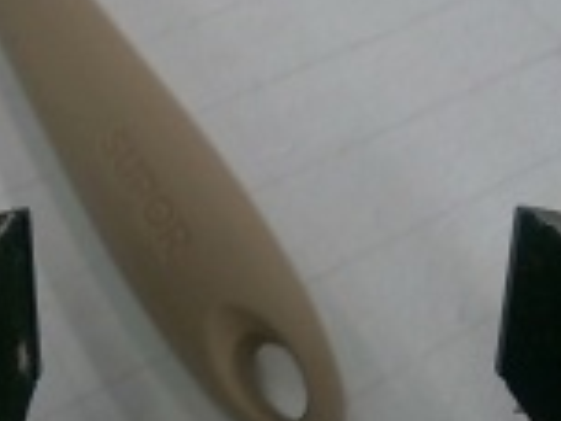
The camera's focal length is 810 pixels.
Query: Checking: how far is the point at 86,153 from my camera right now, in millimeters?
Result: 132 mm
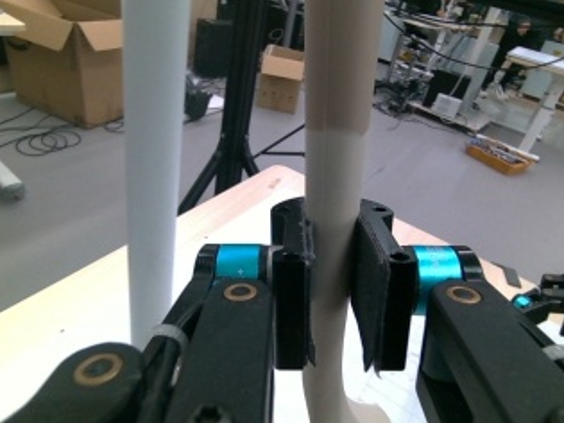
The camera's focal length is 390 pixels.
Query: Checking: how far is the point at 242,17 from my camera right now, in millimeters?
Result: 1245 mm
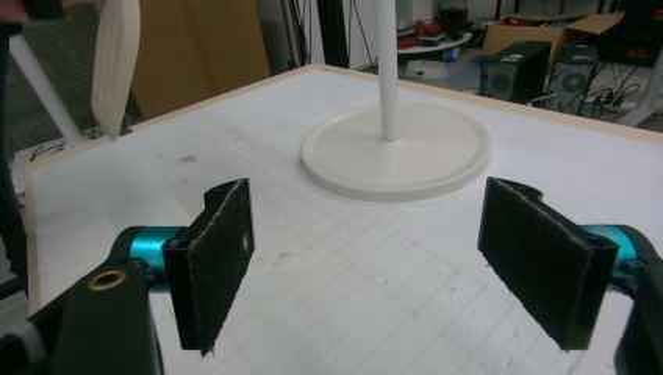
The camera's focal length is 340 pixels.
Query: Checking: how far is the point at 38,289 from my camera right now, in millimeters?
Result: 275 mm
